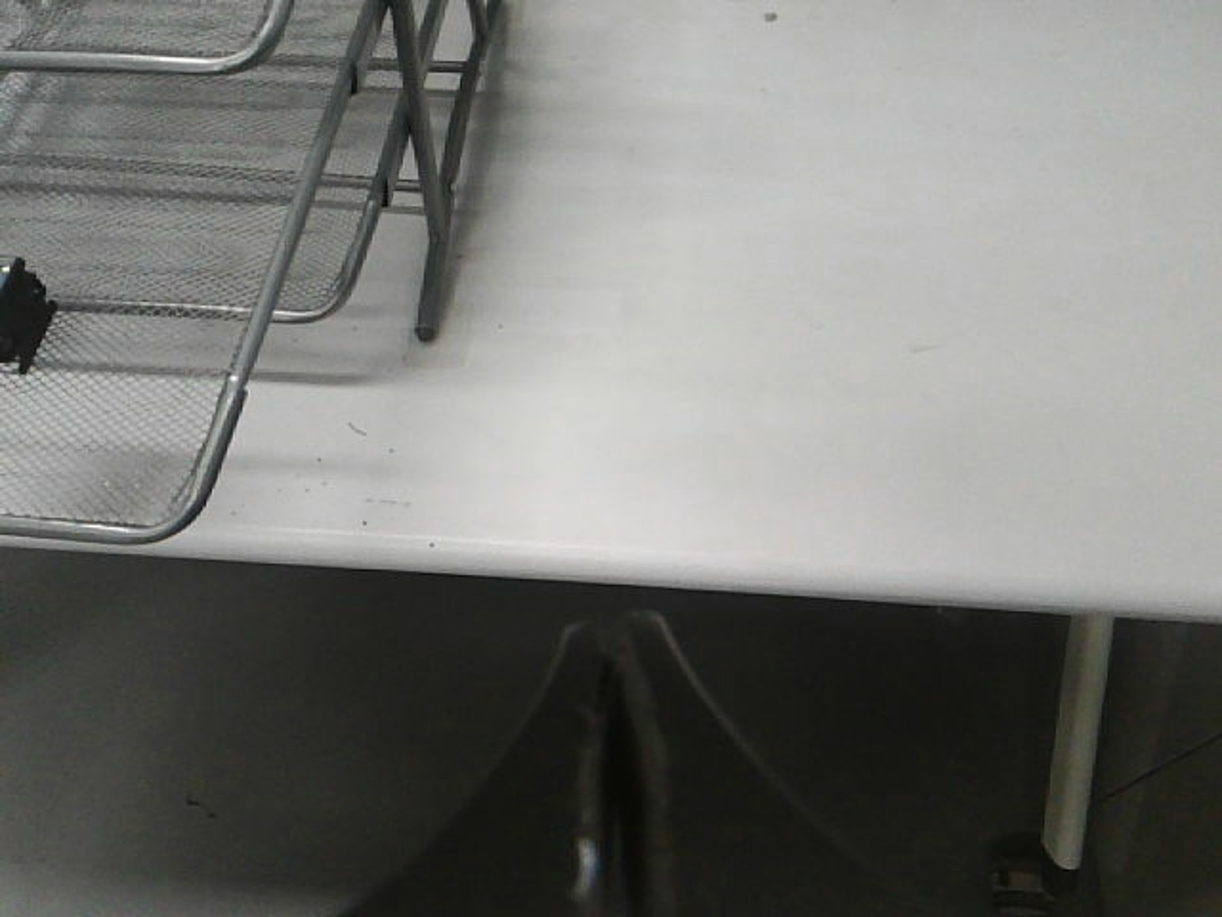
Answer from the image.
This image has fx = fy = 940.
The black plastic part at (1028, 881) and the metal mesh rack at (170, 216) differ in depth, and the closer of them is the metal mesh rack.
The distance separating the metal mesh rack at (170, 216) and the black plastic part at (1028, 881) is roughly 0.941 metres.
